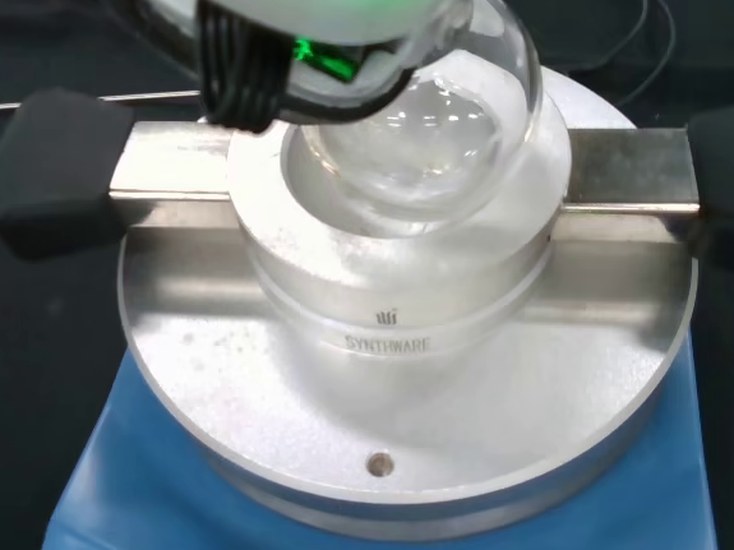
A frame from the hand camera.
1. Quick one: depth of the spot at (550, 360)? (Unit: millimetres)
About 173 millimetres from the camera.
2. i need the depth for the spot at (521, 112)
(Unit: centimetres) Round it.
About 16 centimetres.
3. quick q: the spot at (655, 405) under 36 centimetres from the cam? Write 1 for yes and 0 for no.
1
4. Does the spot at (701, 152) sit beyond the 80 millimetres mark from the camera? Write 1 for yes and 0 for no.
1
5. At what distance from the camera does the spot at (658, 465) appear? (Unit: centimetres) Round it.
Its depth is about 19 centimetres.
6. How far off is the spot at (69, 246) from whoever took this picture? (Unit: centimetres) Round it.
19 centimetres from the camera.
